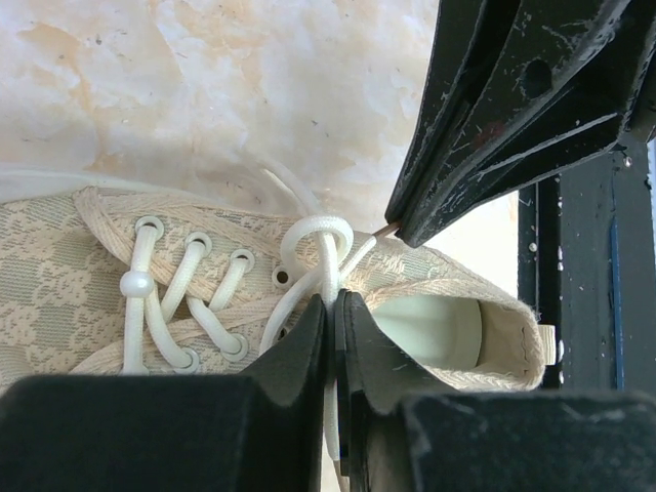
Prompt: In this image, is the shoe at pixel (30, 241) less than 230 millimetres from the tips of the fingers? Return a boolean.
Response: True

